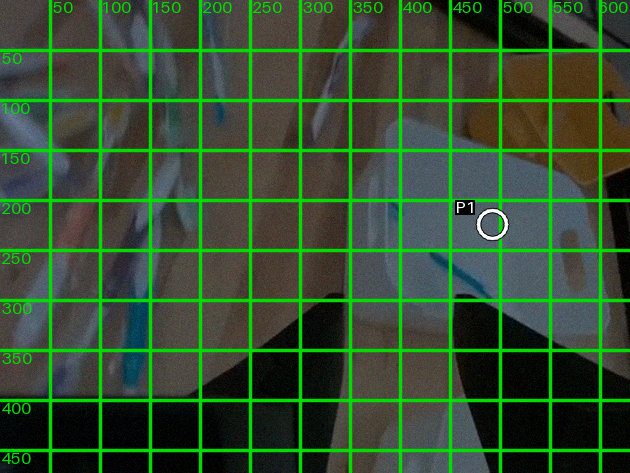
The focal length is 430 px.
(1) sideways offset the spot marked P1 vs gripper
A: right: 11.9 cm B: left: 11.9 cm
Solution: A: right: 11.9 cm
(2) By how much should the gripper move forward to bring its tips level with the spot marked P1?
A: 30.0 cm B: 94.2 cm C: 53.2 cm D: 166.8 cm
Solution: A: 30.0 cm
